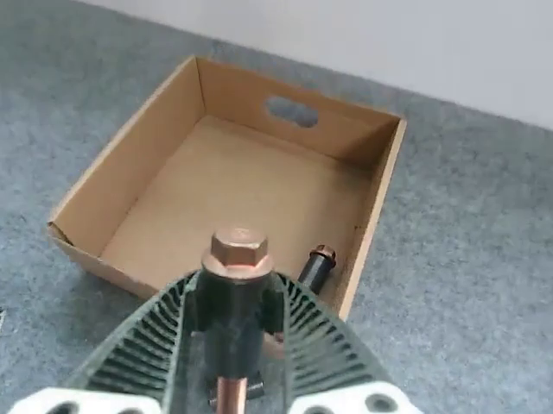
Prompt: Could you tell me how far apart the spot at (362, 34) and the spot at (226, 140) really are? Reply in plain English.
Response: A string stretched from the spot at (362, 34) to the spot at (226, 140) would measure 0.162 m.

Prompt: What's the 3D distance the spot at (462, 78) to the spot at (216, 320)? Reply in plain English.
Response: The straight-line distance between the spot at (462, 78) and the spot at (216, 320) is 0.361 m.

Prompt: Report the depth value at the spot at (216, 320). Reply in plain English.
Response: The range from the camera to the spot at (216, 320) is 0.111 m.

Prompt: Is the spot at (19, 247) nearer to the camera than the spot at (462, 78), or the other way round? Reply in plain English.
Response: Of the spot at (462, 78) and the spot at (19, 247), the shallower in depth is the spot at (19, 247).

